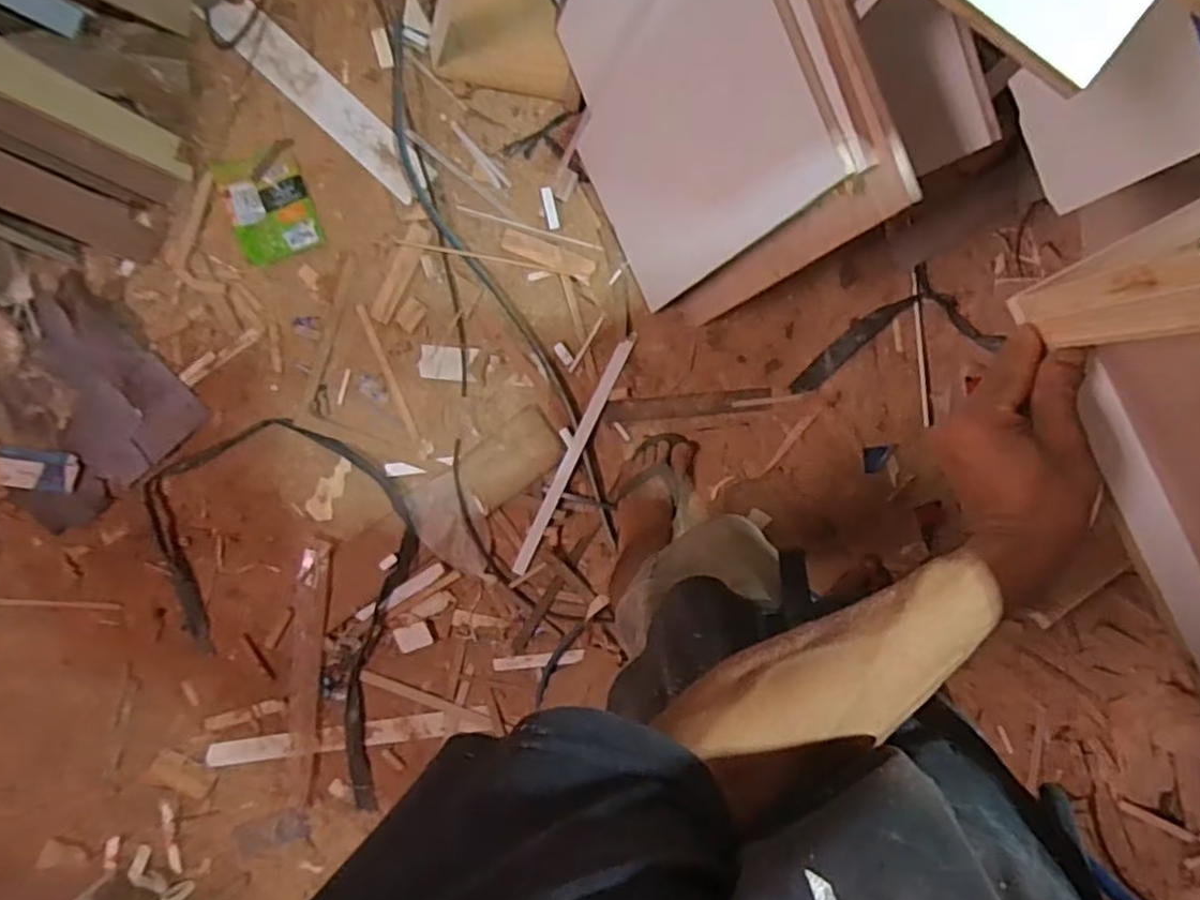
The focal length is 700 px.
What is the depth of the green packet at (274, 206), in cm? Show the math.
Endpoints: (246, 161), (283, 261)
Real span: about 18.7 cm
Apparent span = sqrt((283 - 246)^2 + (261 - 161)^2) = 107 px
Distance from the camera = focal length * real span / apparent span = 700 * 18.7 / 107 = 122.3 cm
